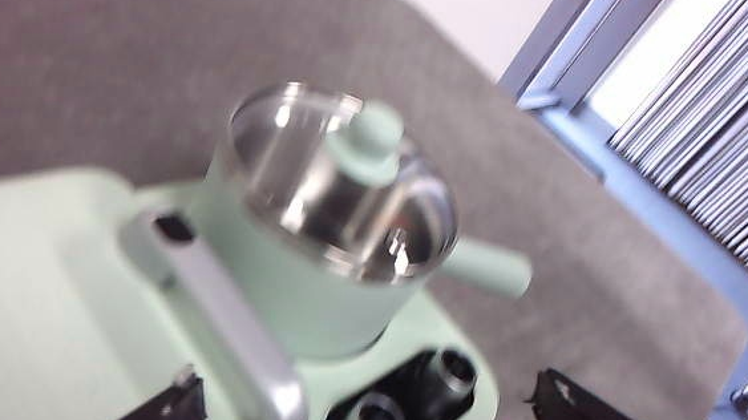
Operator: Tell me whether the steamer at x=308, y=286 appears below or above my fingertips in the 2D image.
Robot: above
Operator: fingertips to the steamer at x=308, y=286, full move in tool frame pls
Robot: left by 3.5 centimetres, down by 6.4 centimetres and forward by 19.5 centimetres
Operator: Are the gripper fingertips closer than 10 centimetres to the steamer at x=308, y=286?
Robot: no
